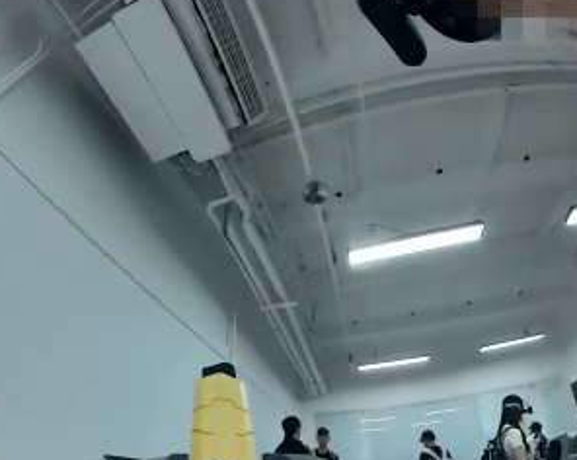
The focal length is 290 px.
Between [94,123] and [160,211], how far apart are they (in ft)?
2.498

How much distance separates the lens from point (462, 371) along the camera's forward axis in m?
4.834

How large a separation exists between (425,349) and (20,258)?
6.119m

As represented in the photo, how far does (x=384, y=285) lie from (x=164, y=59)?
3.959 m

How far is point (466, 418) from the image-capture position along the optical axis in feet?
14.092

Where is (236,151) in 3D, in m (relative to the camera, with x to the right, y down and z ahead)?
(-0.372, -0.603, 2.244)

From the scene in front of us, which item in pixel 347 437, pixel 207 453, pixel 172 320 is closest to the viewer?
pixel 207 453

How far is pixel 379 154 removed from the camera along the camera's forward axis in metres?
2.801

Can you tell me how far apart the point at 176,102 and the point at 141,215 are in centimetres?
73.6

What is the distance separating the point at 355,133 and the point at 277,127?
28.33 inches

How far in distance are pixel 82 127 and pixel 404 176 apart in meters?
2.722

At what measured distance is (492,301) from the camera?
4.859 meters

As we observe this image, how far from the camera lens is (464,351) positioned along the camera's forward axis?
5042 mm

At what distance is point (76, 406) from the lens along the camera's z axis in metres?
0.851

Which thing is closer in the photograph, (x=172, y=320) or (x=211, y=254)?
(x=172, y=320)

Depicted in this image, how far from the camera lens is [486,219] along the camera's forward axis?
3431mm

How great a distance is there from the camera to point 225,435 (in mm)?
100

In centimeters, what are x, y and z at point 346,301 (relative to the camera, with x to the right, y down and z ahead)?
(92.0, 107.7, 456.0)

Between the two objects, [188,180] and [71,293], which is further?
[188,180]

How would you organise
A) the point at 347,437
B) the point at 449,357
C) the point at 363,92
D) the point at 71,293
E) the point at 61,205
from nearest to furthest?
1. the point at 71,293
2. the point at 61,205
3. the point at 363,92
4. the point at 347,437
5. the point at 449,357

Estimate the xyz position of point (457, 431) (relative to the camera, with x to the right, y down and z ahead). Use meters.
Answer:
(3.144, 3.252, 4.173)

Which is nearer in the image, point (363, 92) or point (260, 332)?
point (363, 92)

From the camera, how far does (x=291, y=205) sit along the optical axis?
10.361 feet
